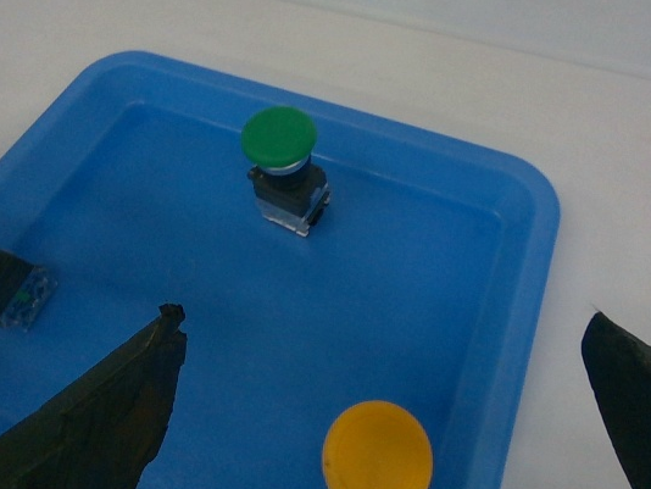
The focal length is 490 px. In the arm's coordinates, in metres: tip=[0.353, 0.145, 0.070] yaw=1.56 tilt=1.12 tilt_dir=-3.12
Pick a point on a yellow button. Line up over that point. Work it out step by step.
Yellow button: at (377, 451)
Where the gripper would land: (381, 423)
Offset right in the image ≈ -0.001 m
Offset up in the image ≈ -0.009 m
Image right, in the arm's axes = (cos(yaw), sin(yaw)) = (cos(1.56), sin(1.56)) = (0.011, 1.000)
Image up, in the arm's axes = (-sin(yaw), cos(yaw)) = (-1.000, 0.011)
Move = offset right × image right + offset up × image up = -0.001 × (0.011, 1.000) + (-0.009) × (-1.000, 0.011) = (0.009, -0.001) m
Goal = tip + move = (0.353, 0.145) + (0.009, -0.001) = (0.362, 0.144) m
Length of the move = √(0.009² + (-0.001)²) = 0.009 m
Lined up already (within 0.02 m)? 0.009 < 0.02, so yes
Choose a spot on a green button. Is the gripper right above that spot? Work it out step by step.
Green button: at (278, 137)
Where the gripper would land: (381, 423)
Offset right in the image ≈ -0.047 m
Offset up in the image ≈ 0.133 m
Image right, in the arm's axes = (cos(yaw), sin(yaw)) = (cos(1.56), sin(1.56)) = (0.011, 1.000)
Image up, in the arm's axes = (-sin(yaw), cos(yaw)) = (-1.000, 0.011)
Move = offset right × image right + offset up × image up = -0.047 × (0.011, 1.000) + 0.133 × (-1.000, 0.011) = (-0.134, -0.046) m
Goal = tip + move = (0.353, 0.145) + (-0.134, -0.046) = (0.219, 0.099) m
Length of the move = √((-0.134)² + (-0.046)²) = 0.142 m
Lined up (within 0.02 m)? 0.142 ≥ 0.02, so no
